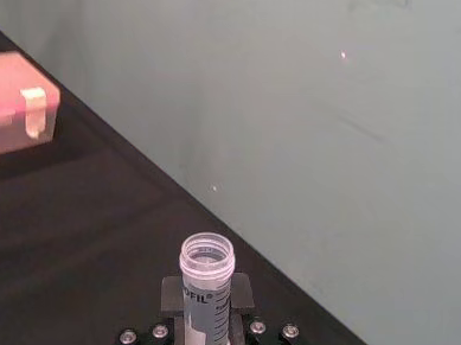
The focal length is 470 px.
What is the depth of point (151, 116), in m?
0.977
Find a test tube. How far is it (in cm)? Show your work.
Position in the image: (200, 285)
Endpoints: (184, 308), (229, 308)
Apparent size = 229 - 184 = 45 px
Physical size ≈ 1.4 cm
Depth = focal length × physical size / apparent size = 470 × 1.4 / 45 = 14.6 cm
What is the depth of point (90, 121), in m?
0.481
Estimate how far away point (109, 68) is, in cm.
103.1
